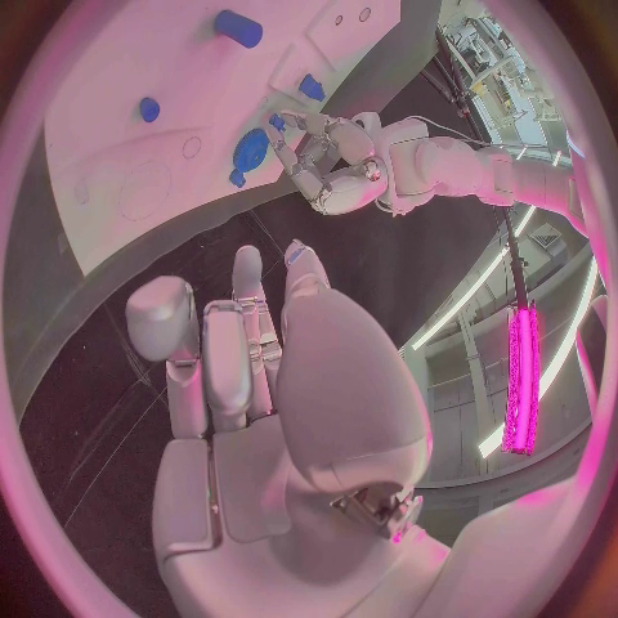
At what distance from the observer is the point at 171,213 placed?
0.185m

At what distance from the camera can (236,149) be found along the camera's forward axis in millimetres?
196

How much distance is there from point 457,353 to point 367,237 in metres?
2.451

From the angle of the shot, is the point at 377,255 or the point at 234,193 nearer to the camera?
the point at 234,193

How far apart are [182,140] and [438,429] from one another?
3202mm

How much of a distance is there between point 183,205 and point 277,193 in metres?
0.312

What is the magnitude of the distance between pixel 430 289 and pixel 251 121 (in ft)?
3.550

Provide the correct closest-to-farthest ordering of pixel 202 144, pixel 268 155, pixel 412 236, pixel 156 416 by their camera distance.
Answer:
pixel 202 144, pixel 268 155, pixel 156 416, pixel 412 236

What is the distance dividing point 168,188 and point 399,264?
99.4 centimetres

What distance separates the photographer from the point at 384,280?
91.3 centimetres

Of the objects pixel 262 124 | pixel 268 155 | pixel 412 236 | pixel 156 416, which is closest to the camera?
pixel 262 124

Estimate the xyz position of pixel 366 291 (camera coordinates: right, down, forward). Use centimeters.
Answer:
(36.4, -7.6, 95.6)

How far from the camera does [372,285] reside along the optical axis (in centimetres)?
93.3

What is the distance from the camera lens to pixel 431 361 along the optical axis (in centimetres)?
238.1

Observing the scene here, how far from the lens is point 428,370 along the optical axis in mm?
2368

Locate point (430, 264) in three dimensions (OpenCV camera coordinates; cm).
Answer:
(71.9, -19.6, 81.0)

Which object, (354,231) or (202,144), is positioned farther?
(354,231)

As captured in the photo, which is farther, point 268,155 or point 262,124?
point 268,155

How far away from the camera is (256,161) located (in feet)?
0.746

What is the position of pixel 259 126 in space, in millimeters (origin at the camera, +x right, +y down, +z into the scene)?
(-62, -209, 194)

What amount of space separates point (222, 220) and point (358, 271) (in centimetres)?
75.4

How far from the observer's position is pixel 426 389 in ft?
7.212

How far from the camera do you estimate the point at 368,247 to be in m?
0.861
